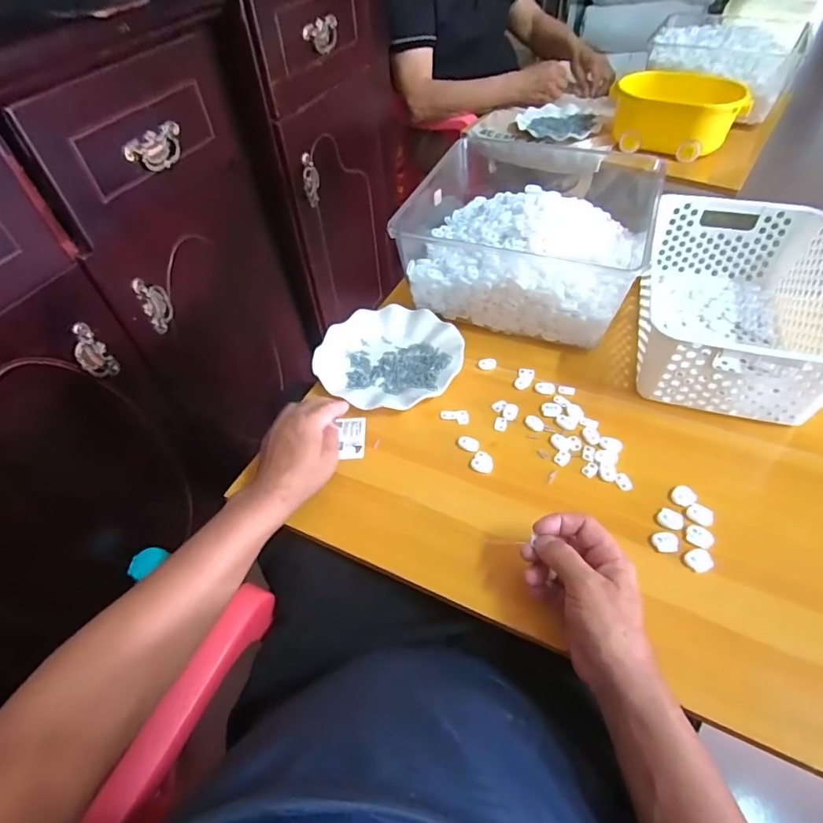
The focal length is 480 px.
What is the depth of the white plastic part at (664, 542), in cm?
45.5
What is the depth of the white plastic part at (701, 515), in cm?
46.6
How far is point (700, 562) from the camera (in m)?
0.43
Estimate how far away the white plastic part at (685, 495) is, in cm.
48.3
